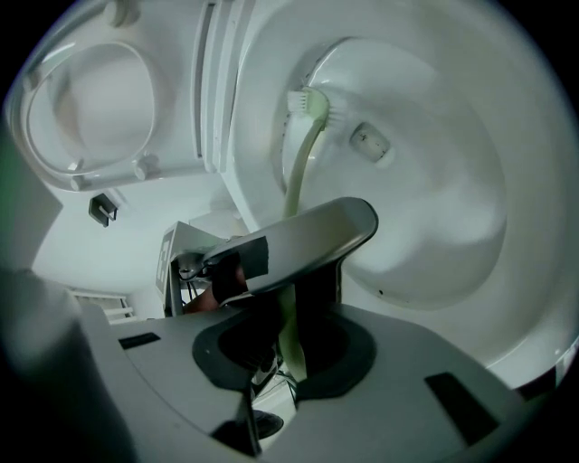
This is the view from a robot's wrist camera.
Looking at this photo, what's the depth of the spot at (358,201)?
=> 7 cm
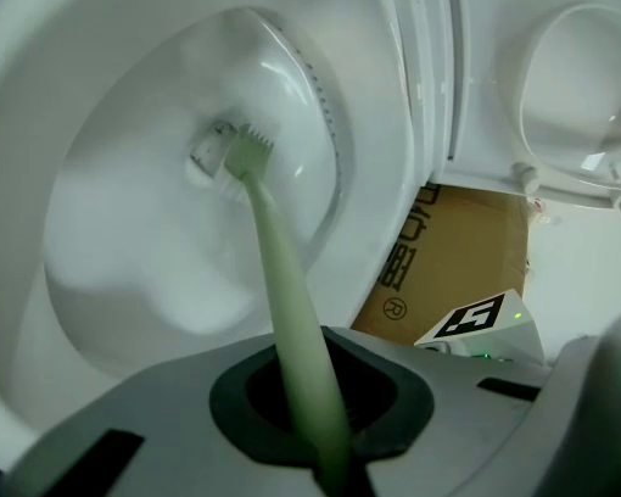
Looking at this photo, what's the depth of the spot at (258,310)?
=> 25 cm
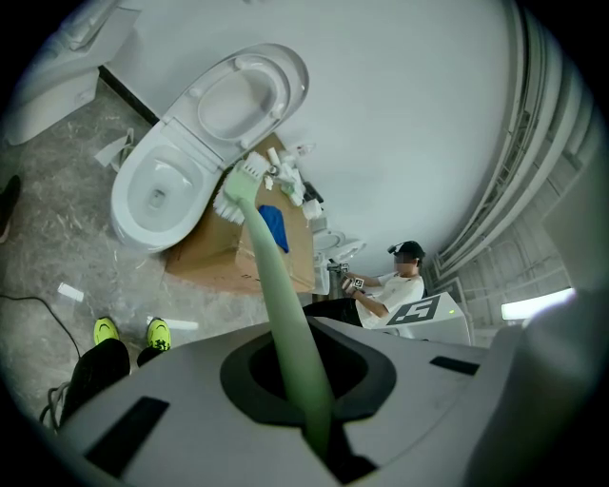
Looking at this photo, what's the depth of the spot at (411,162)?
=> 86 cm
